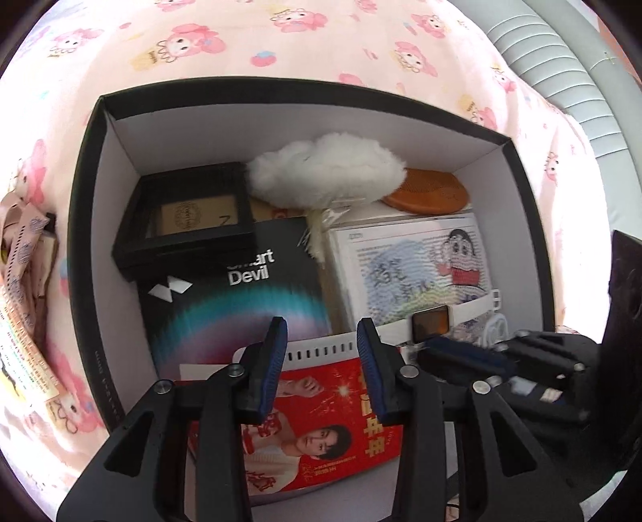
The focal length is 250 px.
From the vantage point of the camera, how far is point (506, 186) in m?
0.187

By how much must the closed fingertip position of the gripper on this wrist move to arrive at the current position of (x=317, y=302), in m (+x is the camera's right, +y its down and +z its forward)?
(-0.001, -0.009, 0.026)

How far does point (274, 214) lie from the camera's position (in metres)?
0.165

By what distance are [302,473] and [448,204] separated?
10.11 inches

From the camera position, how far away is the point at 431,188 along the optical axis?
0.209 meters

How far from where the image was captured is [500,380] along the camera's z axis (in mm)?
100

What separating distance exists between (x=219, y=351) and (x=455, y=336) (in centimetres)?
18.2

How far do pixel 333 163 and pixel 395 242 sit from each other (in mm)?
79

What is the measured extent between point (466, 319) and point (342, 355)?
0.123 m

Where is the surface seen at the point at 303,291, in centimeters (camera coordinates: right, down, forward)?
(-0.9, 1.9, 15.5)

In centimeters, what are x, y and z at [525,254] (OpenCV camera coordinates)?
(20.6, -0.7, 18.2)

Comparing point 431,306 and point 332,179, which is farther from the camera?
point 431,306

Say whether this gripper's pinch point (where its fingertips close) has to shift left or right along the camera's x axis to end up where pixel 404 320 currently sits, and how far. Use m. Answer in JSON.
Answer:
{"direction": "right", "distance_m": 0.062}

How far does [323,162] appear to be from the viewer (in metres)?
0.136

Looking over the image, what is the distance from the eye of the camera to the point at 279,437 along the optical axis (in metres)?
0.126

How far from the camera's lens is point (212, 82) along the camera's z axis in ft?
0.283

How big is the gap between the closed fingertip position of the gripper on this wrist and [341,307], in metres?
0.035

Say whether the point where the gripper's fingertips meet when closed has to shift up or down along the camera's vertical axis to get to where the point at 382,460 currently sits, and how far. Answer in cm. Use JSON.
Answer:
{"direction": "down", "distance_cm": 11.2}

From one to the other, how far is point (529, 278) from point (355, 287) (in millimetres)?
189

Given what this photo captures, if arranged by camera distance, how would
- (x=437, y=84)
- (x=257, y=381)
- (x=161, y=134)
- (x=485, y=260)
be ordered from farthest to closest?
(x=437, y=84) > (x=485, y=260) > (x=161, y=134) > (x=257, y=381)

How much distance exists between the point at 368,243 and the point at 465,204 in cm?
13.7

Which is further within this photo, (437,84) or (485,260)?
(437,84)

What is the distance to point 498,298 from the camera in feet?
0.682

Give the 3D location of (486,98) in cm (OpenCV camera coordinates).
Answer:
(28.6, -27.8, 27.6)

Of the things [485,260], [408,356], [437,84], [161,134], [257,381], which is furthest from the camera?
[437,84]

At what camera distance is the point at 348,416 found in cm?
13.8

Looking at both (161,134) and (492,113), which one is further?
(492,113)
